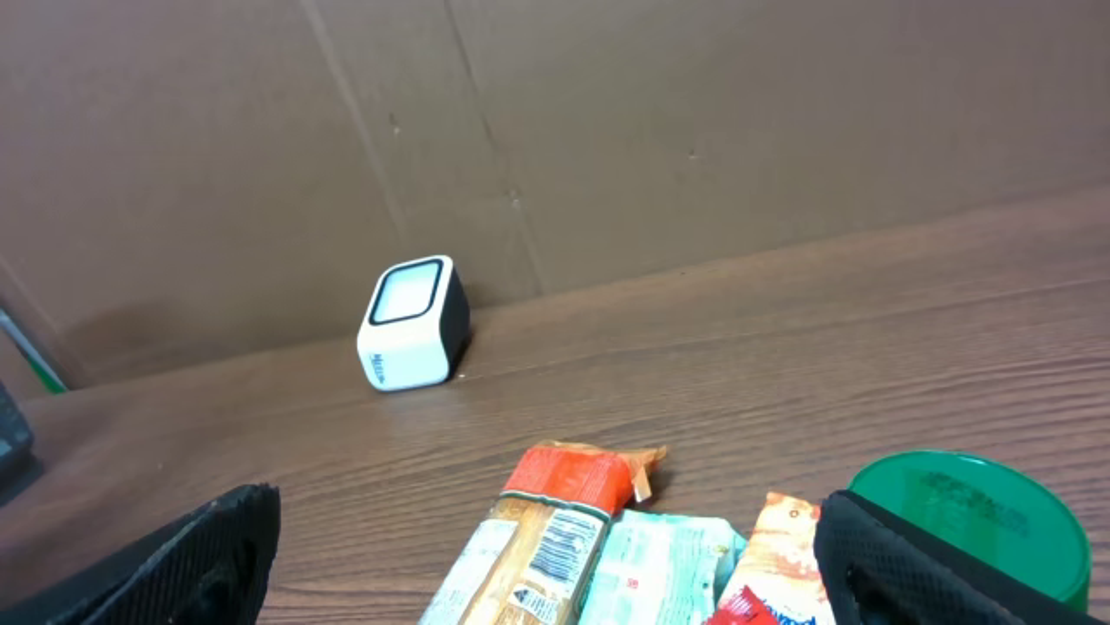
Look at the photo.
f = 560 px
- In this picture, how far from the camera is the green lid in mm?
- approx. 188mm
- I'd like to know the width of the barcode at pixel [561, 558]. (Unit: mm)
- approx. 26mm
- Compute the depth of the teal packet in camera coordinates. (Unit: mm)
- approx. 270mm
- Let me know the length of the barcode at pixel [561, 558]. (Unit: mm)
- approx. 36mm
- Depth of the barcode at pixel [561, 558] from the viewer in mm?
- approx. 278mm
